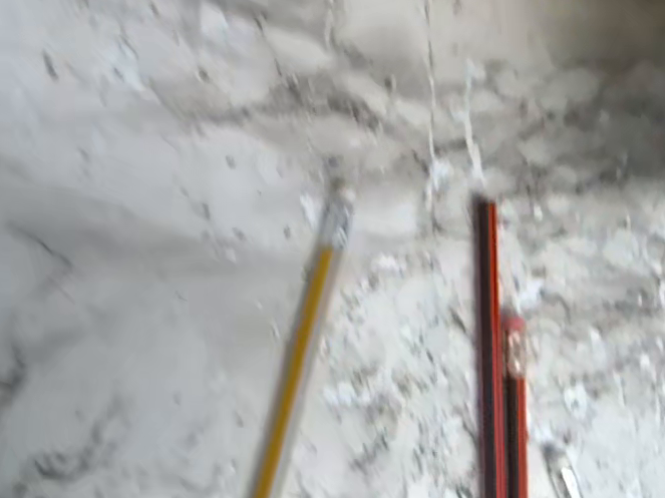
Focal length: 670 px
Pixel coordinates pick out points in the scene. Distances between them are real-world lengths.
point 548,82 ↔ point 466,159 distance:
5.2 centimetres
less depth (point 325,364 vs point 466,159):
point 325,364
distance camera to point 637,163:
27.0 centimetres
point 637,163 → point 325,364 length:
15.7 centimetres
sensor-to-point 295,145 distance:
20.7 centimetres
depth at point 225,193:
19.4 centimetres
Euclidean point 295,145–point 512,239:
8.4 centimetres
